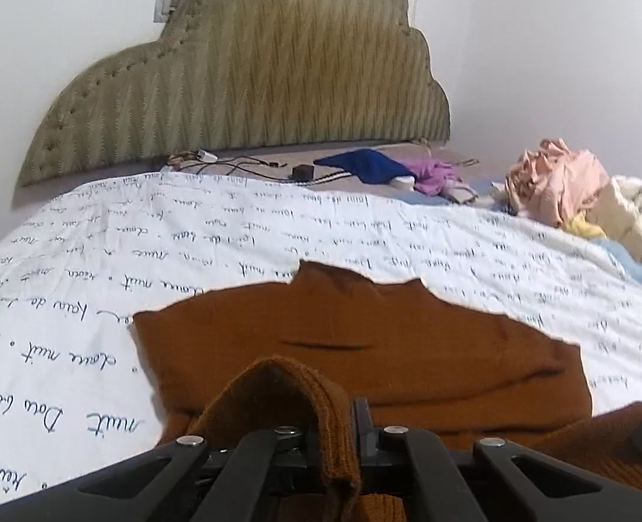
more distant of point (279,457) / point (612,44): Point (612,44)
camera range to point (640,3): 1.54 metres
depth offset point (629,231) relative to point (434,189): -0.35 metres
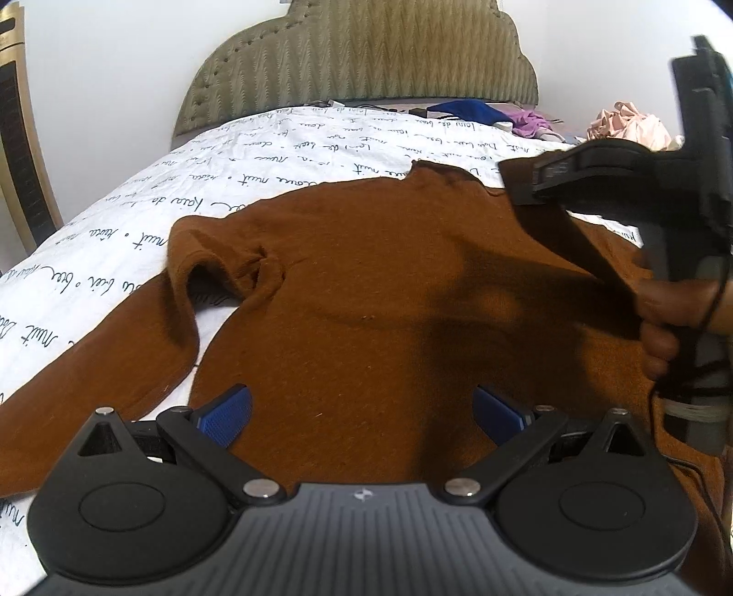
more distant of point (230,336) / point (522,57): Point (522,57)
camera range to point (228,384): 0.17 metres
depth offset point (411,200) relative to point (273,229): 0.06 metres
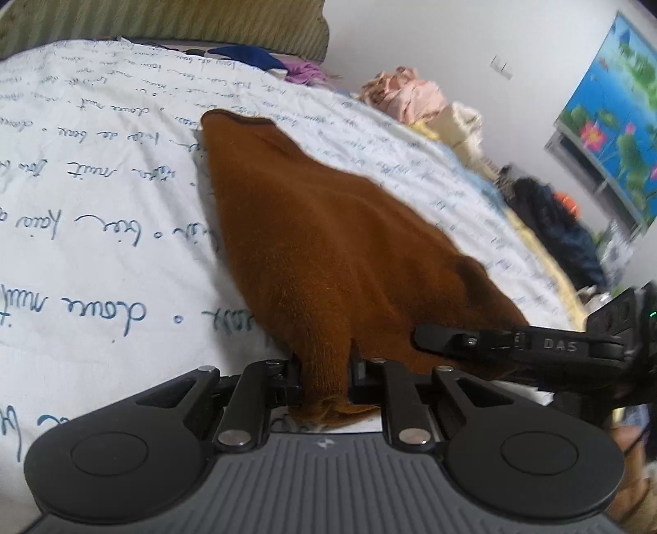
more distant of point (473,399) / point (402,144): Point (402,144)
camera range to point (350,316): 0.16 metres
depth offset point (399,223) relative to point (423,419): 0.20 metres
